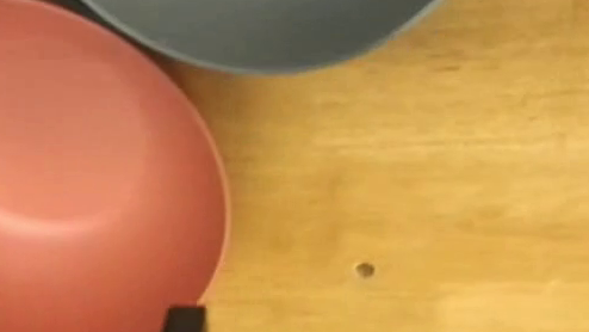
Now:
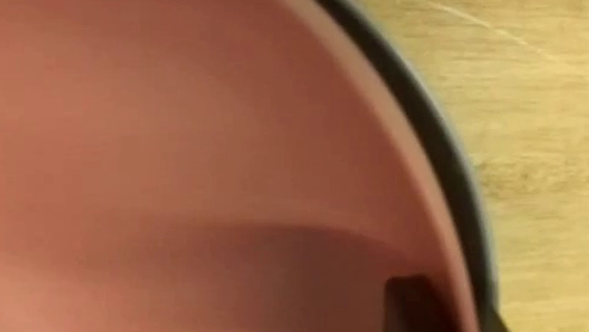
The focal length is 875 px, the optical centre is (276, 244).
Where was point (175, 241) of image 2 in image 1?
out of view
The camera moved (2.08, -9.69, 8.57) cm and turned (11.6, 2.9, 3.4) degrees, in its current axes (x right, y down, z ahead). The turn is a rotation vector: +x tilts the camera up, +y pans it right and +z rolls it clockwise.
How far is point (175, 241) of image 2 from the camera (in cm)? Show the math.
In image 1: out of view, so can't triangulate
Depth by eye ≈ 19.9 cm
